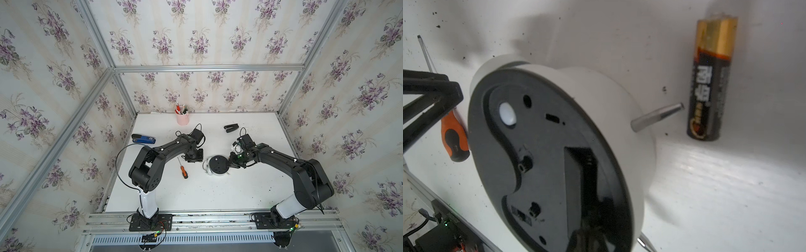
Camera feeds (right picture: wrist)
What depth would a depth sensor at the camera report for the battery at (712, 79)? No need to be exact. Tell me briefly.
92 millimetres.
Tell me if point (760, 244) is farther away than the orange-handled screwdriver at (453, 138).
no
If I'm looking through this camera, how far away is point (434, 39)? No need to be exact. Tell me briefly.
I'd estimate 227 millimetres.
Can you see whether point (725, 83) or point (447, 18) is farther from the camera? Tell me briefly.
Probably point (447, 18).
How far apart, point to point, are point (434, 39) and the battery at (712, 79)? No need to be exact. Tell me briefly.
Approximately 287 millimetres.
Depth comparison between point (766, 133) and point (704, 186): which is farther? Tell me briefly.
Point (704, 186) is the more distant one.
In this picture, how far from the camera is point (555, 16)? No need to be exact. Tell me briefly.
134 millimetres, roughly.
